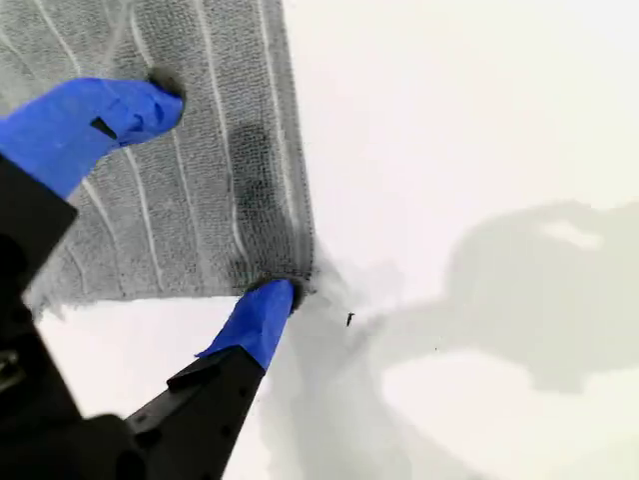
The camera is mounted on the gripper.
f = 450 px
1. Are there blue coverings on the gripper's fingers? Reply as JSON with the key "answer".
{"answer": "yes"}
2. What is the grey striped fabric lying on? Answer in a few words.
A white surface.
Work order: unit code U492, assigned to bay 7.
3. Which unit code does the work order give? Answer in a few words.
U492
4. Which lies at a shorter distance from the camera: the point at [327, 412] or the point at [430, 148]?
the point at [430, 148]
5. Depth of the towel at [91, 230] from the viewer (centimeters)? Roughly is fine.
around 18 centimeters
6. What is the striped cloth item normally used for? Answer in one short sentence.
It is normally used for drying or wiping things.
